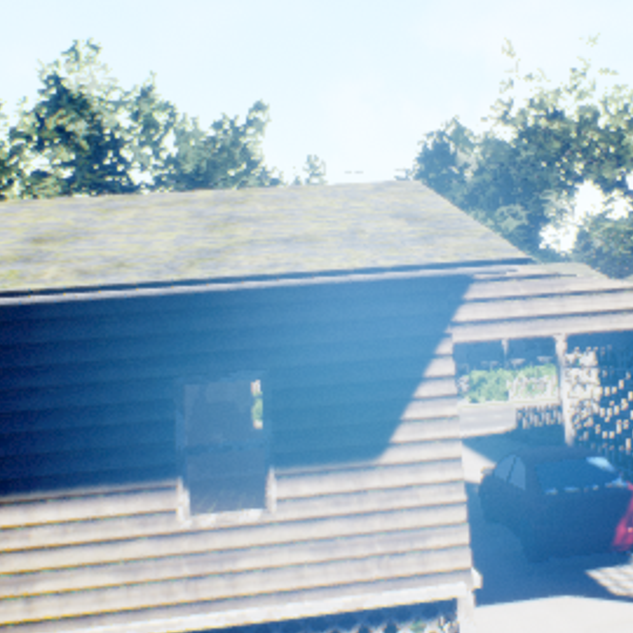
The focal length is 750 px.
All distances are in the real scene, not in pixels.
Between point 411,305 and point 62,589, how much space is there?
15.4 feet

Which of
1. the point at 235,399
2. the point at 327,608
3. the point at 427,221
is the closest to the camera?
the point at 327,608

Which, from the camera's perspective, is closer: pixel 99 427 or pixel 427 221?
pixel 99 427

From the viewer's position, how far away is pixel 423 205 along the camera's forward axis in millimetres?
10952

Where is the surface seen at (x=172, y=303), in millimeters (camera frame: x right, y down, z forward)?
(-1549, -176, 8601)

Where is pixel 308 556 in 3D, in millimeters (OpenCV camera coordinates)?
(-31, 2562, 8483)

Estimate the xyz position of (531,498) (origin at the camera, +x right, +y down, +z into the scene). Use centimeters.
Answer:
(359, 296, 1240)

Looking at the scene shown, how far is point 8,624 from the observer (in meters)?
8.44

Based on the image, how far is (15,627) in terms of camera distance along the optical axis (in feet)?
27.7

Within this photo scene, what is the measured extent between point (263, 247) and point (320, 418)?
2.01m

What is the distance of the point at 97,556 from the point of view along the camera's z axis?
8.48m

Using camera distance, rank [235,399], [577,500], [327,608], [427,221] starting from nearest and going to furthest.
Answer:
[327,608], [427,221], [577,500], [235,399]

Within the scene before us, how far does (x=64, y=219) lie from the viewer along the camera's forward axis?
11.4 m

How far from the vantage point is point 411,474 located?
8526 millimetres

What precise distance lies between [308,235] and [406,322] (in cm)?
162

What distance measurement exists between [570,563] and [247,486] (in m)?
7.20

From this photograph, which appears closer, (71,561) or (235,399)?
(71,561)

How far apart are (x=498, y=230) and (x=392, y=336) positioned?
6793 centimetres

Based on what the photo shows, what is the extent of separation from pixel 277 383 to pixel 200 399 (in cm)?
1026

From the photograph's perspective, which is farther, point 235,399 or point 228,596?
point 235,399

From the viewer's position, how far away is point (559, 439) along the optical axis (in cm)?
2566

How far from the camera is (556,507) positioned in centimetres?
1176

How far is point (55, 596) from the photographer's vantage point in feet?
27.7
